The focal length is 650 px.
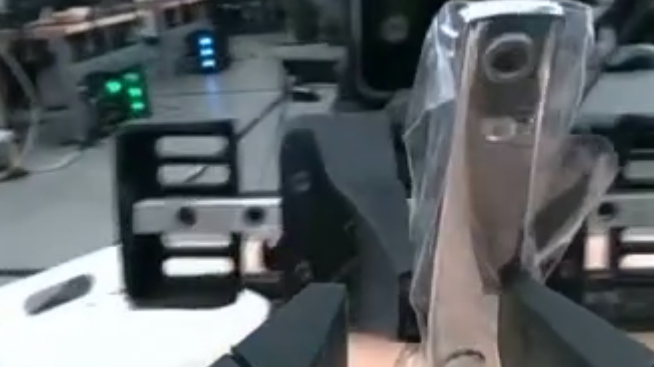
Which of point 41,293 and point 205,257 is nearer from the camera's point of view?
point 205,257

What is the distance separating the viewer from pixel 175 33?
5.66 metres

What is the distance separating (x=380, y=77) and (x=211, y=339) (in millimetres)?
251

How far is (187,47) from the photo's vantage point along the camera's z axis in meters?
5.72

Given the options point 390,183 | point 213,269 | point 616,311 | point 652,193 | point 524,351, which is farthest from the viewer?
point 616,311

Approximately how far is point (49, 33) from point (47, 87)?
1.264 ft

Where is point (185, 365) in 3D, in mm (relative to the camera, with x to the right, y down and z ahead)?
(-81, 106, 383)

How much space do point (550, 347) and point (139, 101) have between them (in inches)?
195.00

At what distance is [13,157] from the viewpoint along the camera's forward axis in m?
4.12

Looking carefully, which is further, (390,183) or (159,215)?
(159,215)

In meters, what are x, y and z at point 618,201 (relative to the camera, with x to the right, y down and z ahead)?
(0.084, 0.005, 0.183)

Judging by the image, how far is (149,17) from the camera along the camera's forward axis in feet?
17.68

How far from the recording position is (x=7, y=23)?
420.9 cm

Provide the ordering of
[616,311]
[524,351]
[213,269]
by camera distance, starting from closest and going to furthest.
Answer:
[524,351], [213,269], [616,311]

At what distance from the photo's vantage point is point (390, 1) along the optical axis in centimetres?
19.4

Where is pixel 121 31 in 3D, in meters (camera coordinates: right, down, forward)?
(-1.591, -1.186, 5.141)

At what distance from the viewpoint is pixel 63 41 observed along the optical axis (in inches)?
175.86

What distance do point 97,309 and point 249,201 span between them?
12.88 inches

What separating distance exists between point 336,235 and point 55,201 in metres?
3.68

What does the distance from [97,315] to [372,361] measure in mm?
202

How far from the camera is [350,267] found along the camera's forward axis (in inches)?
6.67

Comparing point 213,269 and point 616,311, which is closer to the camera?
point 213,269

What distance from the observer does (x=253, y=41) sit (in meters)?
5.87
